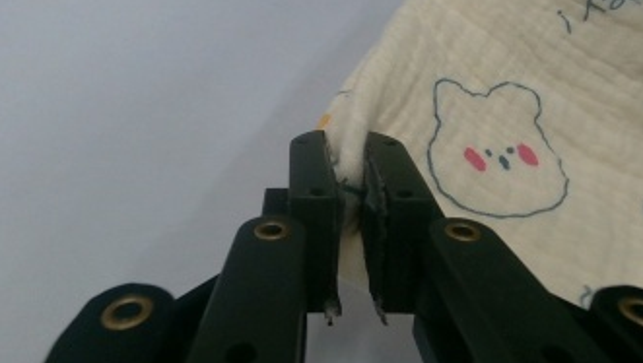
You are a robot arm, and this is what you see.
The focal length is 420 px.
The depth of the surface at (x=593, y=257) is 138 millimeters.
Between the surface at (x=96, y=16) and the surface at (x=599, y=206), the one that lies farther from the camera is the surface at (x=96, y=16).
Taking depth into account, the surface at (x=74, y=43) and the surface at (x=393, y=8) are 147 millimeters apart.
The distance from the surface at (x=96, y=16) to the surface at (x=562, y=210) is 204 millimeters.
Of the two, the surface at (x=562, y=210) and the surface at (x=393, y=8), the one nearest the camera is the surface at (x=562, y=210).
